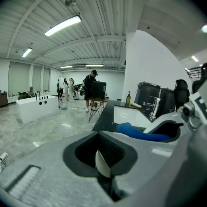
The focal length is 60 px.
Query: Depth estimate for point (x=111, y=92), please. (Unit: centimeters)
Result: 454.3 cm
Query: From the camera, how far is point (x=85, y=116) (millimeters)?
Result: 2185 mm
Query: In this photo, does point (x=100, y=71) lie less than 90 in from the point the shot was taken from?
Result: no
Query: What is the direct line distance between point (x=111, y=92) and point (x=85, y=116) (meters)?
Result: 3.012 m
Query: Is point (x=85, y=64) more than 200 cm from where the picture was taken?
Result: yes
